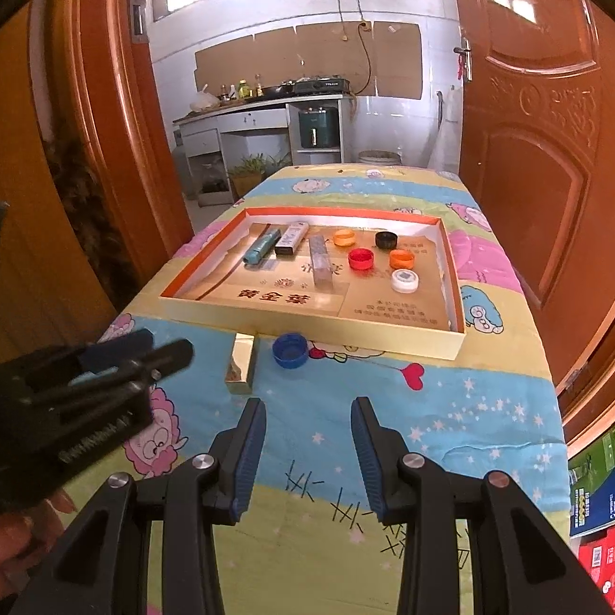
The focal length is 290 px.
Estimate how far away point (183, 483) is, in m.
0.065
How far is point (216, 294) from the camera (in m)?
0.303
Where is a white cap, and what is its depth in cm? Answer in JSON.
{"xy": [404, 280], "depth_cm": 28.9}
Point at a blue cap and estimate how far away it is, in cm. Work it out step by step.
Location: (291, 347)
Edge pixels: (272, 351), (307, 351)
Size in pixels = 307 - 272 = 35 px
Actual size ~ 3.0 cm
Distance = focal length * actual size / size in pixels = 290 * 3.0 / 35 = 24.9 cm
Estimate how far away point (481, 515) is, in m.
0.059
